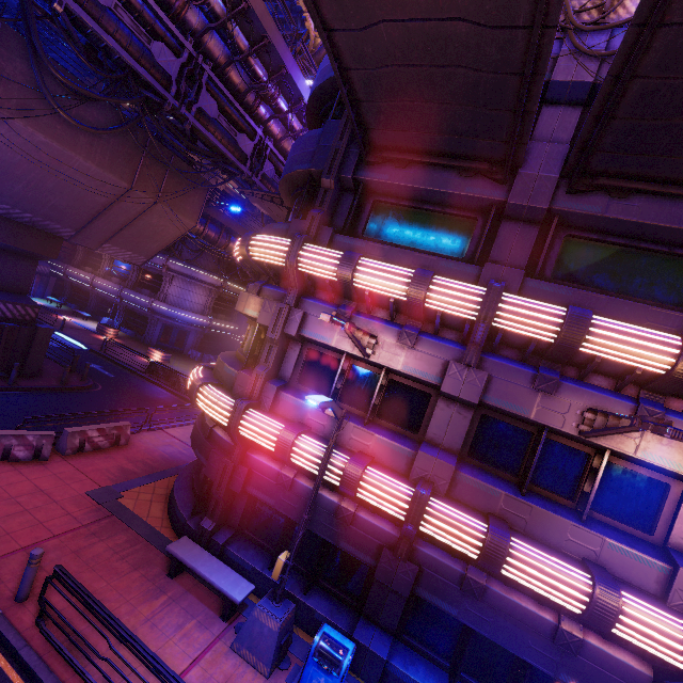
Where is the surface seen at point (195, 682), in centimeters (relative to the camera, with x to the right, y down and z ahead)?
(-287, 672, 673)

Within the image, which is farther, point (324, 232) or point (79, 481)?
point (79, 481)

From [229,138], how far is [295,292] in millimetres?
12702

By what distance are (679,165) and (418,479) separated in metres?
8.17

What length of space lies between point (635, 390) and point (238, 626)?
408 inches

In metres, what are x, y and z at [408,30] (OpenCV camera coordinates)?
(1.13, -5.28, 5.79)

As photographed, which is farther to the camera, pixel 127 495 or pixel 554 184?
pixel 127 495

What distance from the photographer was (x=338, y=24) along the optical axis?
20.1 feet

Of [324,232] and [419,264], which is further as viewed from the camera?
[324,232]

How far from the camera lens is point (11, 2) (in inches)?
915

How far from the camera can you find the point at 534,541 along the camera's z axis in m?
7.06

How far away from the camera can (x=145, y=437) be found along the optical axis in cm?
1583

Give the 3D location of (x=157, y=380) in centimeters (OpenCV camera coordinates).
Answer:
(-1330, 281, 2467)

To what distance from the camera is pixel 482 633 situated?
7336 mm

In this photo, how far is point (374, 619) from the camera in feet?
27.9

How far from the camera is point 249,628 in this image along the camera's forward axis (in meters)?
7.62

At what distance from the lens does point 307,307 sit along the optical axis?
380 inches

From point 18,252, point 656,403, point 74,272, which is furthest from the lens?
point 74,272

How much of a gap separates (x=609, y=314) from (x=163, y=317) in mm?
36590

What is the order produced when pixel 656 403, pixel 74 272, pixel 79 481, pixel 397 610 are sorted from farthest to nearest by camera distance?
pixel 74 272 → pixel 79 481 → pixel 397 610 → pixel 656 403

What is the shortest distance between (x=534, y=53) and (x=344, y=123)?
545cm

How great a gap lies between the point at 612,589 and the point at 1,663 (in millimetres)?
10989

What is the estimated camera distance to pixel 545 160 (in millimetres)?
7824
